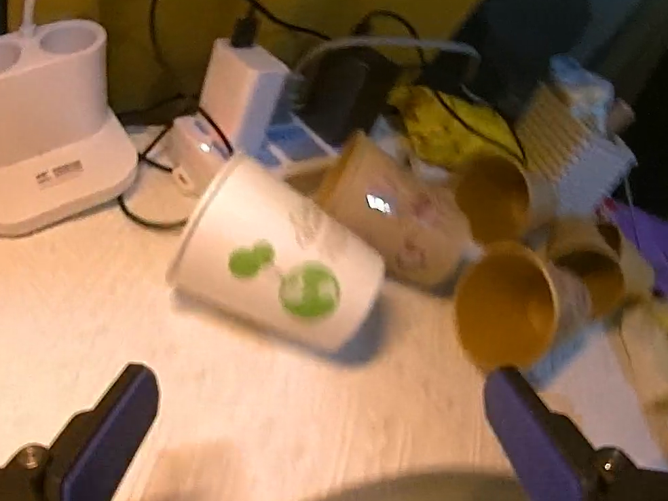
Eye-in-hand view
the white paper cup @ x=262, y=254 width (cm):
5.8
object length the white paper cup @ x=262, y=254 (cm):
8.3
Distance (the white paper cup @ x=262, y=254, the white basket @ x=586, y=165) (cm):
33.6
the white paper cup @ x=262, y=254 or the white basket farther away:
white basket
